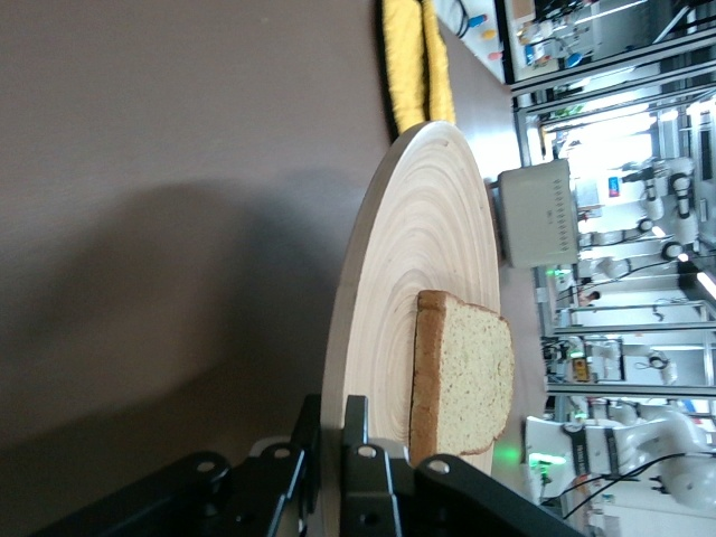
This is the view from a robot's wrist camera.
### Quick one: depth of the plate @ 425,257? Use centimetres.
Maybe 27.8 cm.

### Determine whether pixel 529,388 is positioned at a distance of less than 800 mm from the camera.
no

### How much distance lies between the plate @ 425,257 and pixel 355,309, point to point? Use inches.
Straight line: 5.5 in.

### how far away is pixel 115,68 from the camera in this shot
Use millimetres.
195 mm from the camera.

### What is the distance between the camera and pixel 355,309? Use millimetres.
Depth: 149 mm.

